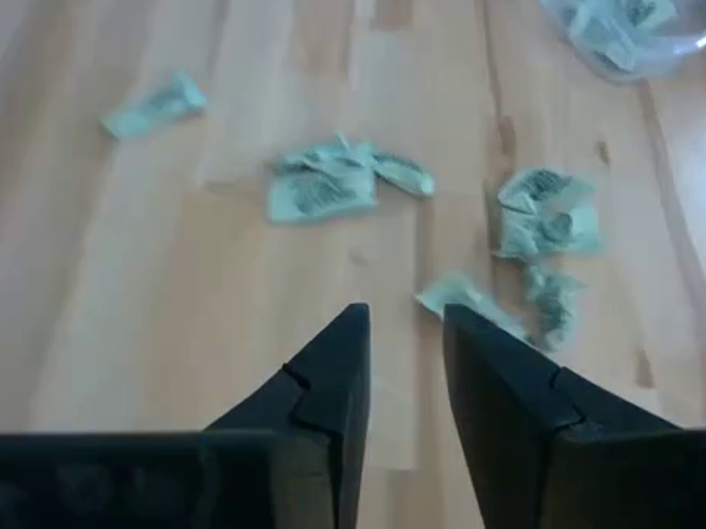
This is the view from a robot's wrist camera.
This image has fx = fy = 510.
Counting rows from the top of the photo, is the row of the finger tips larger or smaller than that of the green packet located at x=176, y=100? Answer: The row number is larger for the finger tips.
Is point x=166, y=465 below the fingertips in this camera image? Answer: Yes.
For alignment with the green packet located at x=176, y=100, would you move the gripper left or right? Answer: Easy: left.
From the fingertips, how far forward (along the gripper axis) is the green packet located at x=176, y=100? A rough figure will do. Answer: 22 centimetres more.
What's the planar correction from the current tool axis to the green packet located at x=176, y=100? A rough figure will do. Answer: You'd move 13 centimetres to the left and 3 centimetres up.
